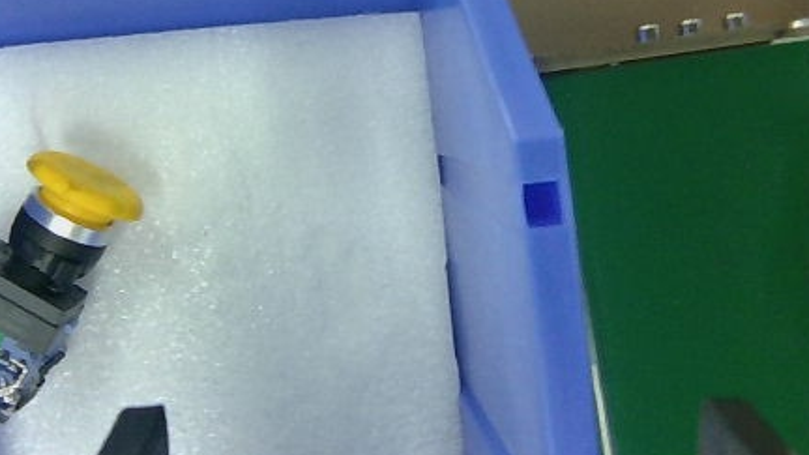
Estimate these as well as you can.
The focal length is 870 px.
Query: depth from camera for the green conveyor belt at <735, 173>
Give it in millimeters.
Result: About 262 millimeters.
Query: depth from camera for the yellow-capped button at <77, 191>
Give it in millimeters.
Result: About 264 millimeters.
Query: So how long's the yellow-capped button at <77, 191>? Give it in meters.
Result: About 0.036 meters.
